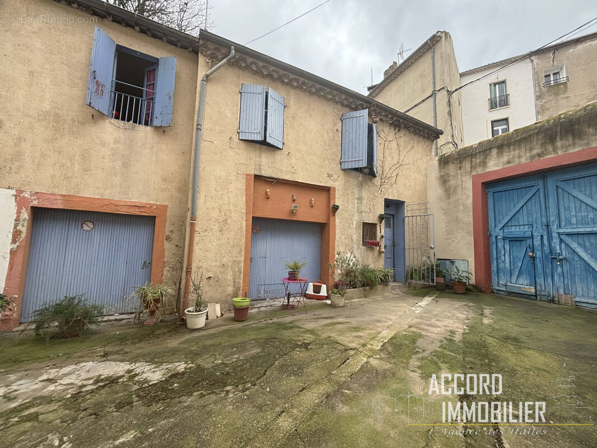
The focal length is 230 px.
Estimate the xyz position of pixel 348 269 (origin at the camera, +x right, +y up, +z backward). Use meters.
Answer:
(1.43, -1.29, -6.45)

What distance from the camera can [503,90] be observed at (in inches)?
563

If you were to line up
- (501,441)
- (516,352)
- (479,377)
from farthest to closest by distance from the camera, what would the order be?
(516,352)
(479,377)
(501,441)

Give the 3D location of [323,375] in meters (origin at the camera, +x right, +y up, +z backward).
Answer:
(0.27, -1.60, -2.38)

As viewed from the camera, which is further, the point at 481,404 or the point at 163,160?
the point at 163,160

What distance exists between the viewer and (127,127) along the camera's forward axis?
4.73 meters

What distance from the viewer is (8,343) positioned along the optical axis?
341 cm

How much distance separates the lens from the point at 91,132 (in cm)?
445

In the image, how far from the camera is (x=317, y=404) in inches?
76.9

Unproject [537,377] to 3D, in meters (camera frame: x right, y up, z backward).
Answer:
(2.45, -1.57, -2.32)

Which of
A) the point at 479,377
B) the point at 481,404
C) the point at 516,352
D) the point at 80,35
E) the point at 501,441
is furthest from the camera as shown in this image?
the point at 80,35

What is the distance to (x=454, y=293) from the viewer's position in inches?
258

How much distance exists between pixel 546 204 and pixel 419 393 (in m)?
6.52

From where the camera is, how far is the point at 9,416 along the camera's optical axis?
1895mm

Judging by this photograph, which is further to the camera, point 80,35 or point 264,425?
point 80,35

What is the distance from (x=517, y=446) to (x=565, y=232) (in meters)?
6.18

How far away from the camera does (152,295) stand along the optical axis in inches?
160

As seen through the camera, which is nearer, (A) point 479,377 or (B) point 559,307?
(A) point 479,377

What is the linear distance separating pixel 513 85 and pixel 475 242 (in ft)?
46.3

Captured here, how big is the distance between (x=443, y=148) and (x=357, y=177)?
19.8 feet

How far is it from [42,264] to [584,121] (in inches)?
454

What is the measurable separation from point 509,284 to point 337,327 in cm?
561

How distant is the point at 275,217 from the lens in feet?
19.1
